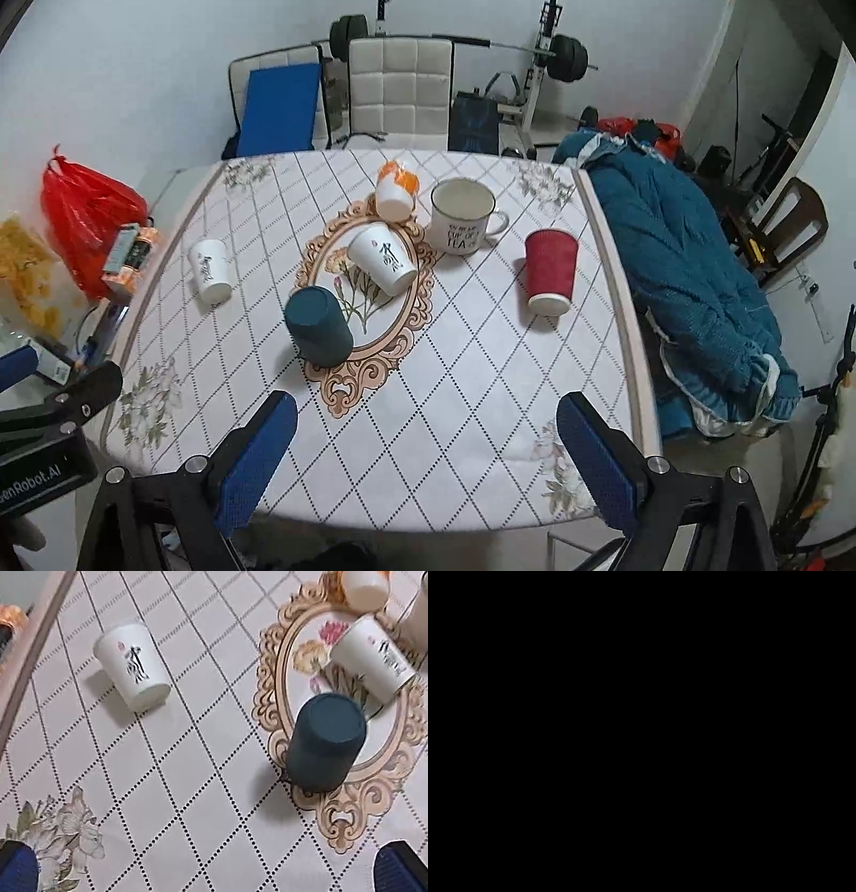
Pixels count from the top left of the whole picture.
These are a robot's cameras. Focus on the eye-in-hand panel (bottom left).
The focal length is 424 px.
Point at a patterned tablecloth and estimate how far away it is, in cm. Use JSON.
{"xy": [201, 874], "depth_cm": 39.7}
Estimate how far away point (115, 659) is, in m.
0.458
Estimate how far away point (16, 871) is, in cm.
9.5
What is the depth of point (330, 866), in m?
0.388
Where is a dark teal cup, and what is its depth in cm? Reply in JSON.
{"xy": [326, 741], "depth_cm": 34.3}
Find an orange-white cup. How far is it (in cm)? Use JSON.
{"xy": [366, 575], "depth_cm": 48.7}
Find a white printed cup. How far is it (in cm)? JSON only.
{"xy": [373, 661], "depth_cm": 43.4}
